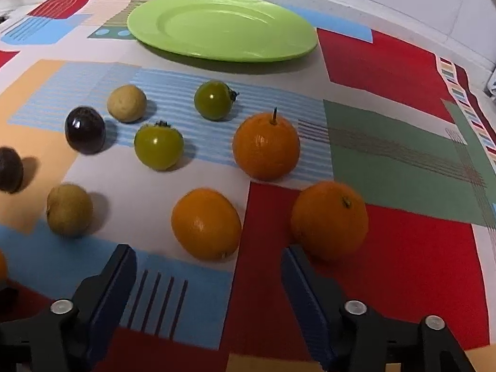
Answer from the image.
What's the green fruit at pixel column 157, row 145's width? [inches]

1.2 in

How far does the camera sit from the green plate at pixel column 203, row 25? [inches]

12.5 in

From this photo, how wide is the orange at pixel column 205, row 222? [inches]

1.2 in

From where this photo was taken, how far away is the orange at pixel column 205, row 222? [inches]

5.0 in

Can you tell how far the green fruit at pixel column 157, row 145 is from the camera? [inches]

6.3 in

